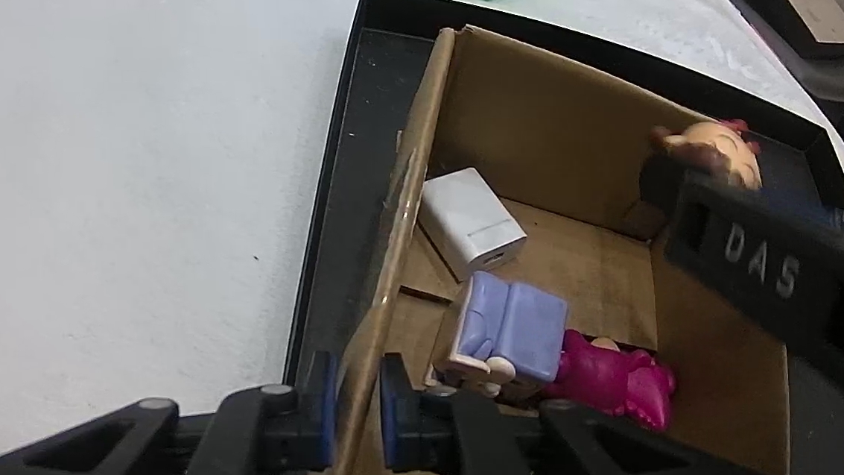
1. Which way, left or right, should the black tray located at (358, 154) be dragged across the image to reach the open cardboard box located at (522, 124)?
right
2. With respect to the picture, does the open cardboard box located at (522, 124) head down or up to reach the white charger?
down
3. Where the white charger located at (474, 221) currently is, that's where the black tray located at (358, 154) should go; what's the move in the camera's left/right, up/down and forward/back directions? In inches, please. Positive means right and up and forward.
[2.1, -1.5, -2.0]
